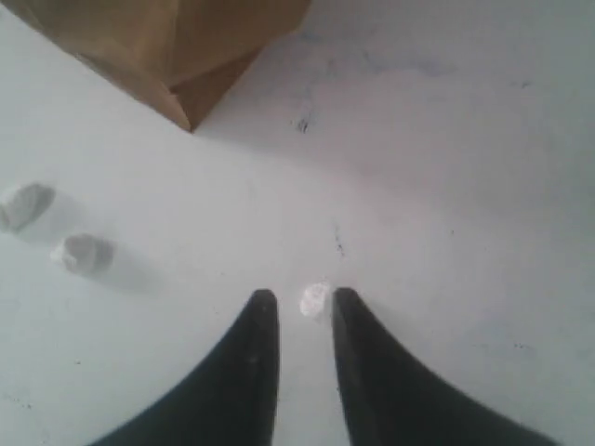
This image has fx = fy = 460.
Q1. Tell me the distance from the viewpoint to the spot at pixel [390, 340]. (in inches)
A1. 4 in

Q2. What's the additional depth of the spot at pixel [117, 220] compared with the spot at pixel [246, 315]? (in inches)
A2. 5 in

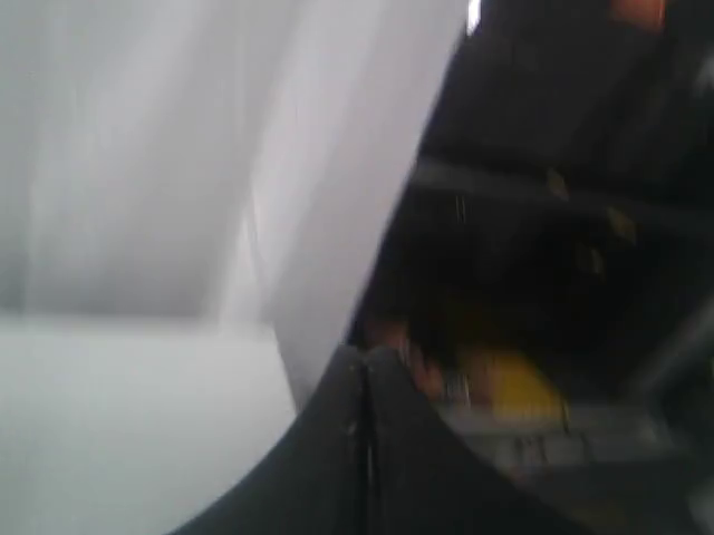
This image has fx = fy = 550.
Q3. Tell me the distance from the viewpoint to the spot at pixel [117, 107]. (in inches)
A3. 24 in

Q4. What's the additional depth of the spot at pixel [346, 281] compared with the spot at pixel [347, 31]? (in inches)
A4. 7 in

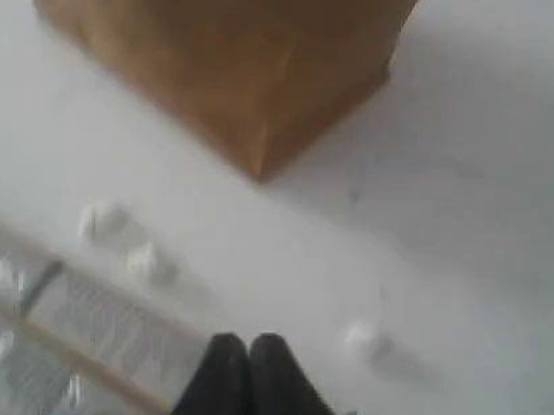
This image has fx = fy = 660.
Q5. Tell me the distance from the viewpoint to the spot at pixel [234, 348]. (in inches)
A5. 4 in

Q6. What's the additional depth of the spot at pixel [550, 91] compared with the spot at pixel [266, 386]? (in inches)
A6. 15 in

